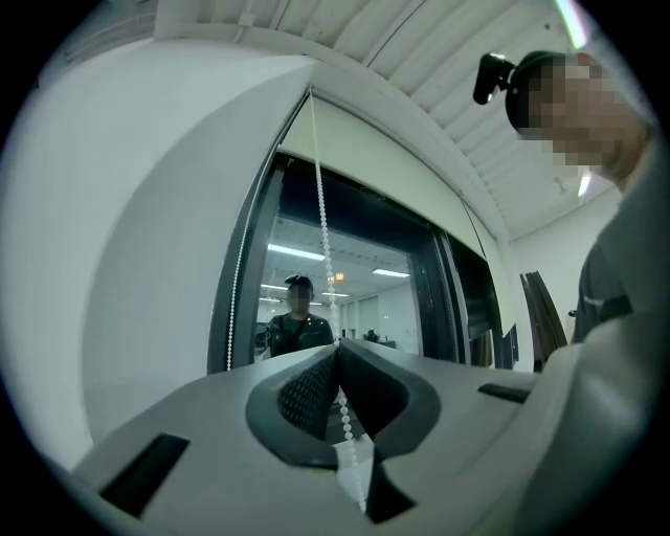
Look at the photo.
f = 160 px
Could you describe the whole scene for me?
A fisheye view looks past dark gripper jaws toward a dark-framed window with a pale roller blind and a white bead chain hanging down. A person in a dark cap with a device on their head stands at the right, and a person in a cap also shows in the window glass. The room has white walls, a ribbed white ceiling and bright strip lights.

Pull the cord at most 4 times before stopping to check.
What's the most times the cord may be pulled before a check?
It may be pulled at most 4 times before a check.

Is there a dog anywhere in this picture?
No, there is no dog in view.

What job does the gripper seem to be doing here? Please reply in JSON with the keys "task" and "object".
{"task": "operating a window blind", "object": "beaded pull chain"}

Depth reading at pixel column 386, row 142?
Roughly 77.1 centimetres.

Measure pixel column 314, row 373 to pixel column 388, row 204, straight line.
About 68.9 centimetres apart.

Determine whether pixel column 255, row 267 is located at a distance greater than 53 centimetres from the camera.
no

Need depth of the pale blind located at column 387, row 174 from the camera.
It's 58.8 centimetres away.

